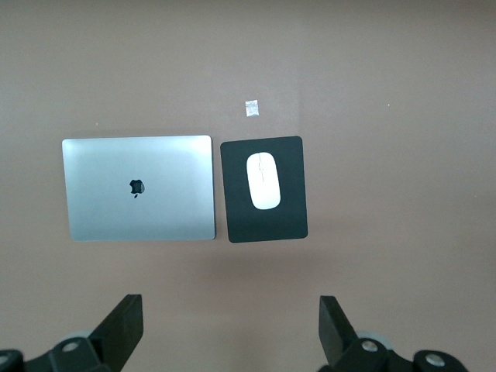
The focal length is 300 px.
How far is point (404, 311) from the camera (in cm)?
62.5
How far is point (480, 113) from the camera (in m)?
0.575
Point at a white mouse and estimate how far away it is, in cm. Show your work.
Pixel: (260, 163)
Endpoints: (259, 152), (267, 208)
Size in the image = √((267 − 259)² + (208 − 152)²) = 57 px
True size ≈ 11.4 cm
Distance from the camera = focal length × true size / size in the image = 300 × 11.4 / 57 = 60.0 cm
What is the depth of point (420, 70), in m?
0.570
